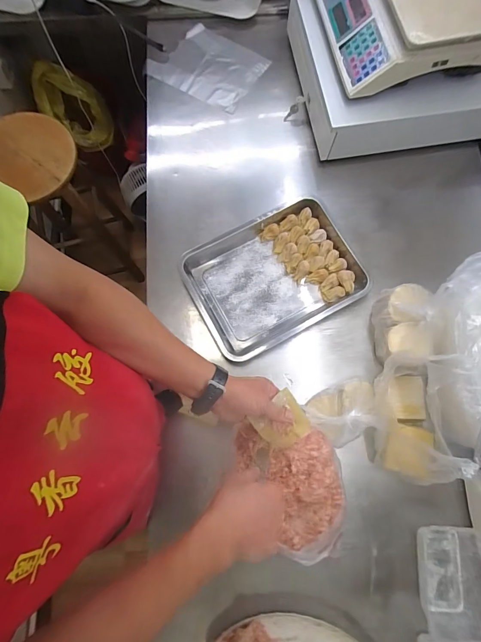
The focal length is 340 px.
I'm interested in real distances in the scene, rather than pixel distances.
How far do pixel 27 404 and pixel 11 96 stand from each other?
1415 millimetres

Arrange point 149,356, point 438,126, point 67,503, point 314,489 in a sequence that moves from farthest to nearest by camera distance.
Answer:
point 438,126, point 314,489, point 149,356, point 67,503

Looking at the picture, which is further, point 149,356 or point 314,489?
point 314,489

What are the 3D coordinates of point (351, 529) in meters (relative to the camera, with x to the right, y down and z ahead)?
(0.202, 0.379, 0.626)

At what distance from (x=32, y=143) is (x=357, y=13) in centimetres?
82.6

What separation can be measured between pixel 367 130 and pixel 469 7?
0.852 feet

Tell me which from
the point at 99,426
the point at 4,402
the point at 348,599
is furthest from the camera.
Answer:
the point at 348,599

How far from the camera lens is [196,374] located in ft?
1.576

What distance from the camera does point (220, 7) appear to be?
863 mm

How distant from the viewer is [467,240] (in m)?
0.723

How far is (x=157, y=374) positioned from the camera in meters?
0.467

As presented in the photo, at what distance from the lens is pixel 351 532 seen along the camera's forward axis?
626 millimetres

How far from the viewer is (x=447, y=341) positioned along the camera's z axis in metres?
0.559

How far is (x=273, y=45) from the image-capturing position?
861 mm

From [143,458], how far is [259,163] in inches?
29.54

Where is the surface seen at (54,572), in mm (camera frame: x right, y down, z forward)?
(-169, 228, 312)

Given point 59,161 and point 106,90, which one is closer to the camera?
point 59,161

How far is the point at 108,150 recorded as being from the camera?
1310 millimetres

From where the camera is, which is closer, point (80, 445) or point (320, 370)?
point (80, 445)

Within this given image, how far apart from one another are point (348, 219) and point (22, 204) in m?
0.651

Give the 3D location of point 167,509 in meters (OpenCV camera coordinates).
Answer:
(-0.136, 0.350, 0.640)

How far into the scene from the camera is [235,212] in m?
0.811

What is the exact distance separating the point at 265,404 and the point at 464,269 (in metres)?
0.396
